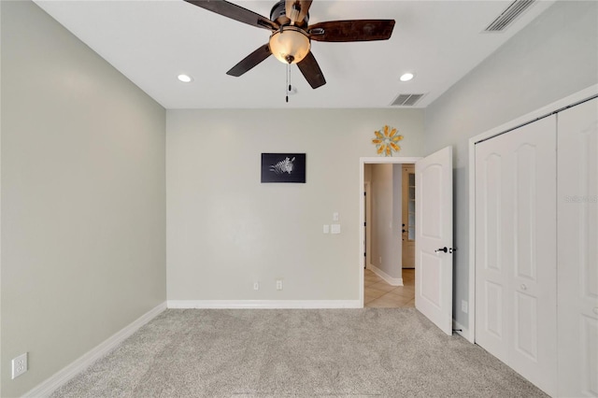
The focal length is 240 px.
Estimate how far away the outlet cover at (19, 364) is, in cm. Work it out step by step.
Endpoints: (27, 352), (12, 379)
True size ≈ 20.2 cm
Size in the image = √((27 − 12)² + (379 − 352)²) = 31 px
Distance from the camera = focal length × true size / size in the image = 240 × 20.2 / 31 = 156.4 cm
